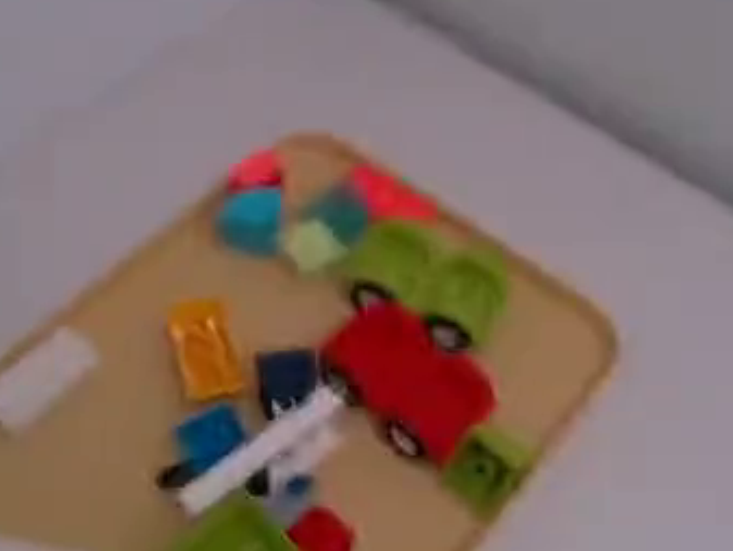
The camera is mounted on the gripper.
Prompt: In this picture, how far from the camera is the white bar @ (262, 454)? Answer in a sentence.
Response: Looking through the camera, the white bar @ (262, 454) is about 422mm away.

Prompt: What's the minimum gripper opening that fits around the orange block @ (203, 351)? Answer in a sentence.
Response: The orange block @ (203, 351) is approximately 34mm in width.

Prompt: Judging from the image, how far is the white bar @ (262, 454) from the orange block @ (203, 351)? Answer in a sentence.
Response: The vector from the white bar @ (262, 454) to the orange block @ (203, 351) has a length of 80mm.

